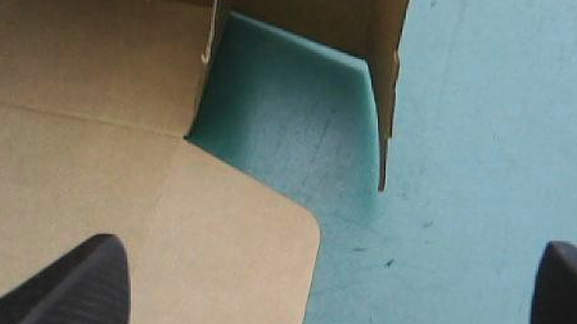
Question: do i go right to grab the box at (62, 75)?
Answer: nope

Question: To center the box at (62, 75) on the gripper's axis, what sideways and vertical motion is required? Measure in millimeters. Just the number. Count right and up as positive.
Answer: [-171, -48]

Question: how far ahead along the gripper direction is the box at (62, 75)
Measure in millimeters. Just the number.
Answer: 291

